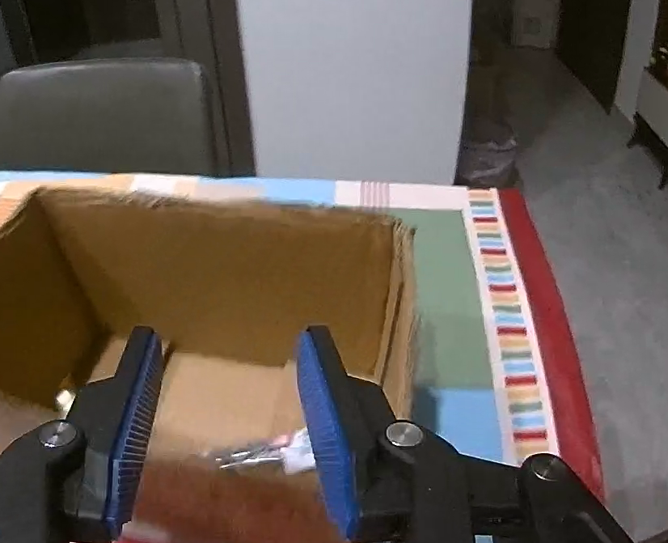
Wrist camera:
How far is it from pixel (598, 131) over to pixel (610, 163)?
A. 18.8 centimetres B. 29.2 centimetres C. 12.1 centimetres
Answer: B.
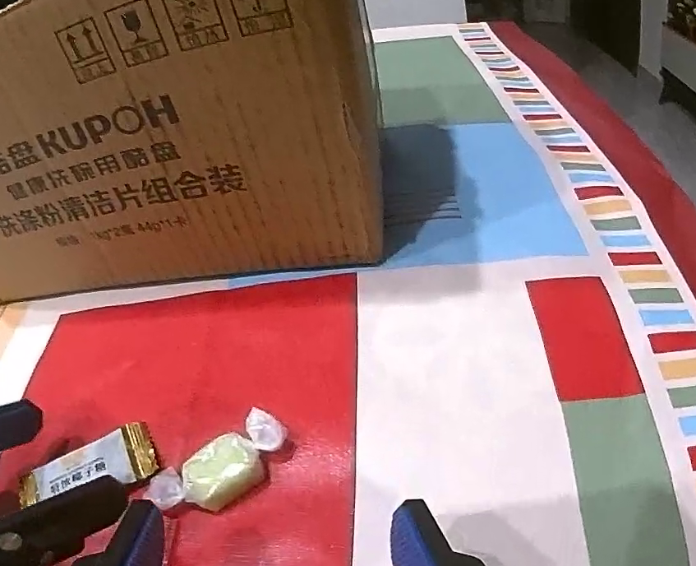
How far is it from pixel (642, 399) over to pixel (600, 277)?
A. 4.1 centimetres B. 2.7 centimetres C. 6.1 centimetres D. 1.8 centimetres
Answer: C.
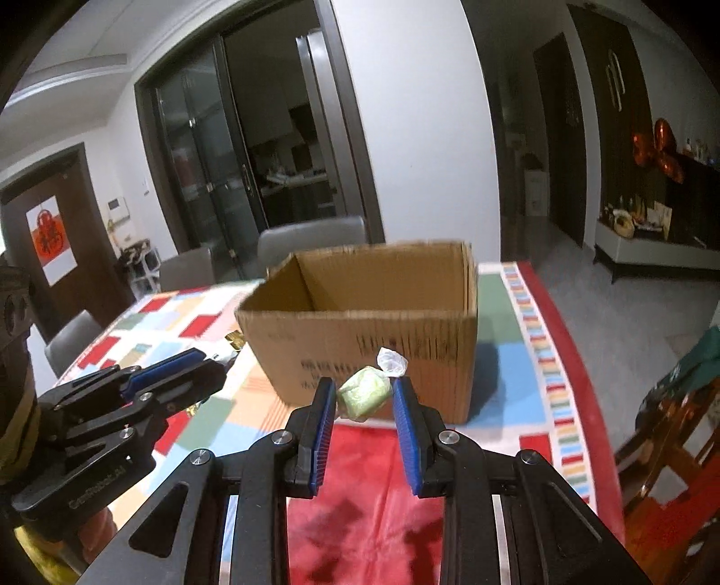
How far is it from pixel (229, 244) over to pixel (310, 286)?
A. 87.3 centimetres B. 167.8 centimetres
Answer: B.
